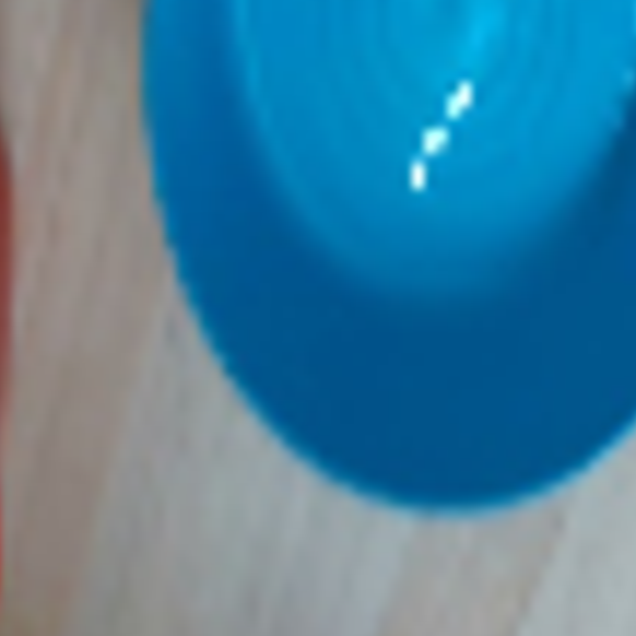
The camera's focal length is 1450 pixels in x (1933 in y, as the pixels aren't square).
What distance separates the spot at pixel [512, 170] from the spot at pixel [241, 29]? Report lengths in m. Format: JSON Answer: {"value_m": 0.073}
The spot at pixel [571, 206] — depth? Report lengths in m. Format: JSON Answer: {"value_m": 0.374}
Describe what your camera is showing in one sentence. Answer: A shiny blue bowl, partly cut off by the edges of the view, sits on a pale wood-grain surface, with a sliver of something red at the left edge.
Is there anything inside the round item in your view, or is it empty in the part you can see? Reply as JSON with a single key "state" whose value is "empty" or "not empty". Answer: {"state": "empty"}
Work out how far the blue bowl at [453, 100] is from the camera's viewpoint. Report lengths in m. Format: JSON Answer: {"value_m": 0.371}
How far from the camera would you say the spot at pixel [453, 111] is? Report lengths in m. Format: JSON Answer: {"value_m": 0.372}
